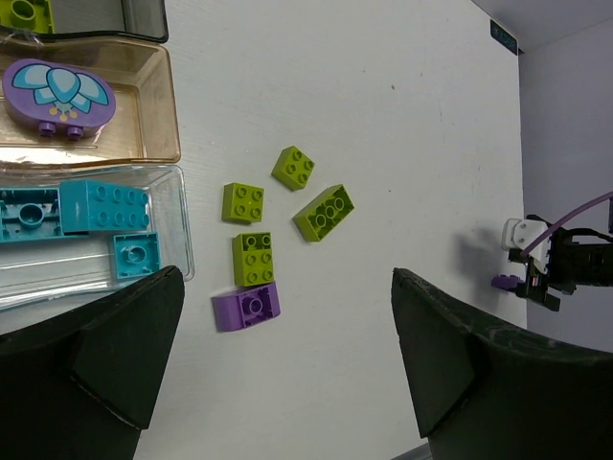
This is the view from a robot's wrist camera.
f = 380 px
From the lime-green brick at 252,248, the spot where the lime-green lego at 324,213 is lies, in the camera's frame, 6.9 cm right, 3.5 cm up and 4.5 cm forward.
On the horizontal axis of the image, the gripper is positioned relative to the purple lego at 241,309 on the right.
